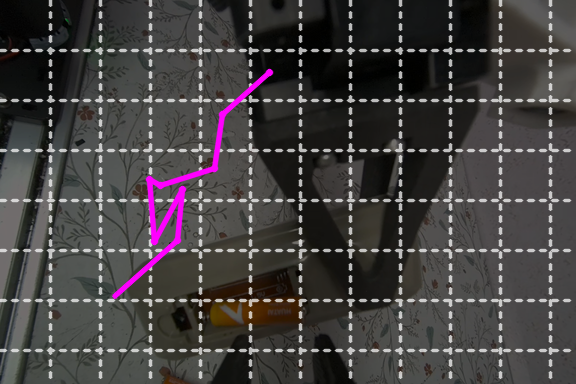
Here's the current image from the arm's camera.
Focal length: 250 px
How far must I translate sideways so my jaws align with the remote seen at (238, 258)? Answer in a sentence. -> My estimate is 1.7 cm to the left.
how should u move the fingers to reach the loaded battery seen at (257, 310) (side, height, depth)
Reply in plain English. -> About 1.0 cm to the left, 0.3 cm up and 1.4 cm forward.
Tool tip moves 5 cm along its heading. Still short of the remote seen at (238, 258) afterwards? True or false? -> false
